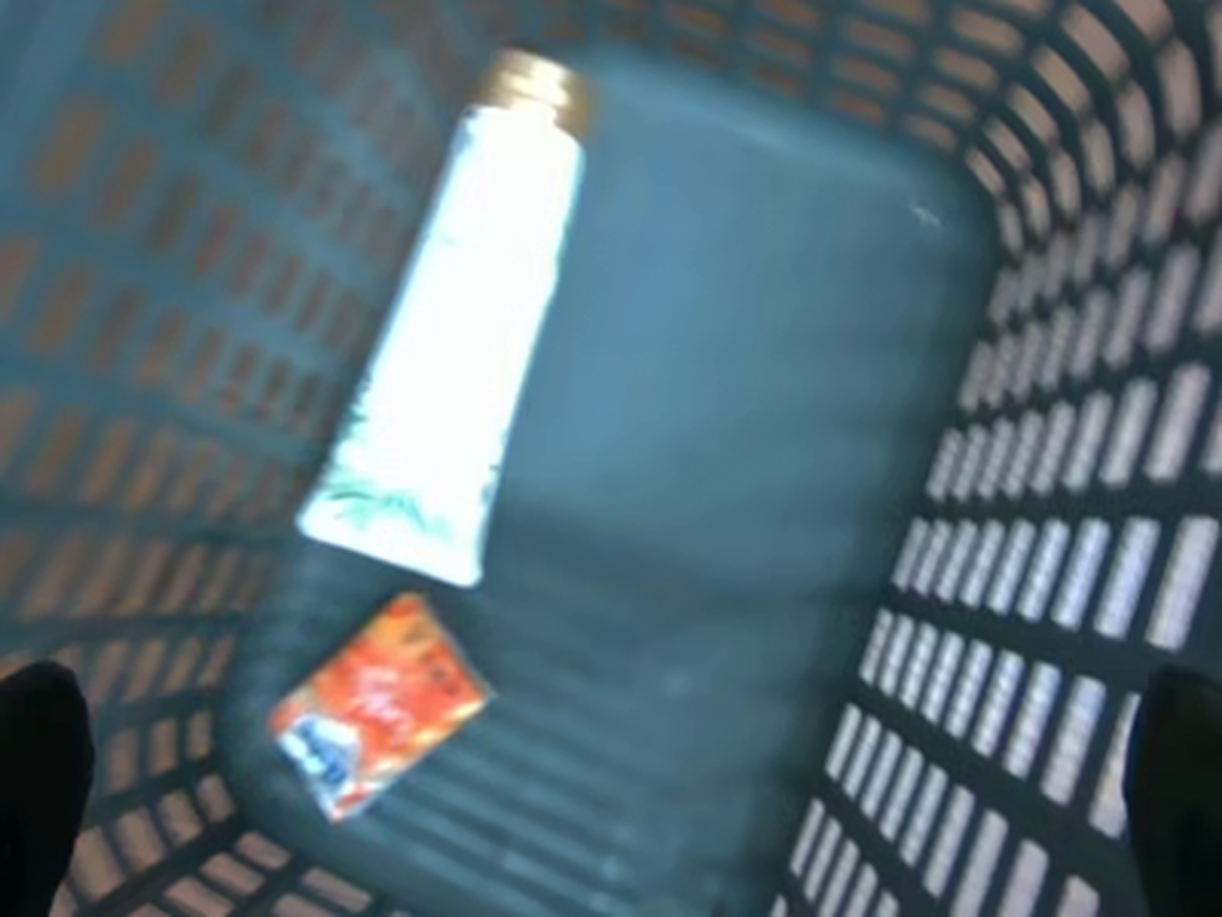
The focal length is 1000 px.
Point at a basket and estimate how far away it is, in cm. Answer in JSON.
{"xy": [1052, 77], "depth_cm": 31.4}
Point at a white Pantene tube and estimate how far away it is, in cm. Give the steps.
Location: (398, 502)
Edges: (385, 561), (543, 60)
Apparent span = √((543 - 385)² + (561 - 60)²) = 525 px
Physical span ≈ 21.3 cm
Distance from the camera = focal length × physical span / apparent span = 1000 × 21.3 / 525 = 40.6 cm
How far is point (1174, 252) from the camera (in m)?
0.242
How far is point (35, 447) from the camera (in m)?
0.262
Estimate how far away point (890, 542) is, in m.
0.387
